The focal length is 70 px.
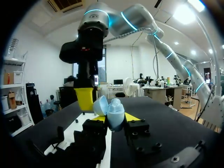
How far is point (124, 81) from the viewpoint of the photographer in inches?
49.81

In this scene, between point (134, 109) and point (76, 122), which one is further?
point (134, 109)

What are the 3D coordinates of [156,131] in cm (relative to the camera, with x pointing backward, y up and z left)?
(-16.9, -14.4, -12.9)

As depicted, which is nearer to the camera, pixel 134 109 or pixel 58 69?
pixel 134 109

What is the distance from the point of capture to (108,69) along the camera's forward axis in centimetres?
282.7

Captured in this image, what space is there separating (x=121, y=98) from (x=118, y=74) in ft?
7.148

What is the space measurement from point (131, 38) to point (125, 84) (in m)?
2.042

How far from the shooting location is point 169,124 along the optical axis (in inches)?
7.30

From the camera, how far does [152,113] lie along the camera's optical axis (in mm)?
301

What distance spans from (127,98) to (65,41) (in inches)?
111.80

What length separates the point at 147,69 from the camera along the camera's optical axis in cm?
262.5

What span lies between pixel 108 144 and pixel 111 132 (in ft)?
0.169

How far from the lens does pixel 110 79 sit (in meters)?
2.830

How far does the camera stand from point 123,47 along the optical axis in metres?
2.772

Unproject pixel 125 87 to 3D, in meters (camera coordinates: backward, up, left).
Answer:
(-1.242, -0.036, -0.178)

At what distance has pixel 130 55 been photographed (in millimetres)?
2765

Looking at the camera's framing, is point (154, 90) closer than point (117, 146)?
No
